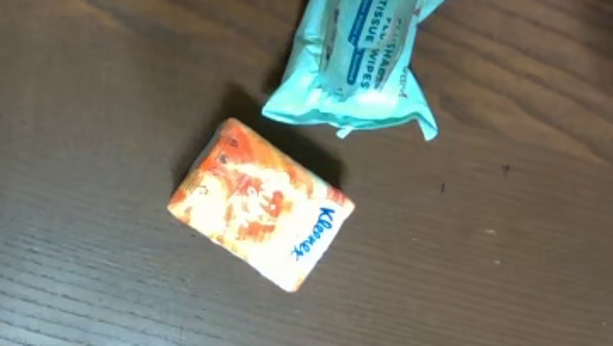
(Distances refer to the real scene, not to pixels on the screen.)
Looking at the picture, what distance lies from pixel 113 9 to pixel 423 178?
0.600 ft

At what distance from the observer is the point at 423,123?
0.891 feet

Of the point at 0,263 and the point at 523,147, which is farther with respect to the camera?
the point at 523,147

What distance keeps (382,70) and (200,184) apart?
9.6 cm

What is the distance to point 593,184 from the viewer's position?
1.103 feet

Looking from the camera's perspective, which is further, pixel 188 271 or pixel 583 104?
pixel 583 104

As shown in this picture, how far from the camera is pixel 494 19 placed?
0.314m

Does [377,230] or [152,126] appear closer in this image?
[152,126]

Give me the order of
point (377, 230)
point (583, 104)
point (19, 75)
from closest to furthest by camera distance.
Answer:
point (19, 75), point (377, 230), point (583, 104)

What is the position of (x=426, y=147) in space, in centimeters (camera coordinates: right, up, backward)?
(6.3, 1.3, -30.9)

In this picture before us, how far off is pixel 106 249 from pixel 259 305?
0.280 feet

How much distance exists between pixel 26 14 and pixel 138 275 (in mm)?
140

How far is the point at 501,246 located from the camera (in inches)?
12.76

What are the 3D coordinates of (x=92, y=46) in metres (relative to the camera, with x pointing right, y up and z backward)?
(-0.105, 0.062, -0.261)

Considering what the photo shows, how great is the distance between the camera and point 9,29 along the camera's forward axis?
250 millimetres

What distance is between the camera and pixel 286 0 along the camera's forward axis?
0.285m

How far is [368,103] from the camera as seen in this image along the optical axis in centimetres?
25.8

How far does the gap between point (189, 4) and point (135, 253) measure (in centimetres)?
12.8

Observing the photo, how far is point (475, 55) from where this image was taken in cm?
31.3

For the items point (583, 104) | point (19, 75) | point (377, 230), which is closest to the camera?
point (19, 75)

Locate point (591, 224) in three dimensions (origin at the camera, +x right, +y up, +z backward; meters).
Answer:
(0.160, -0.029, -0.338)

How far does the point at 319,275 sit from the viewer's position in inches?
11.73

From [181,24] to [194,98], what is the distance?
1.44 inches
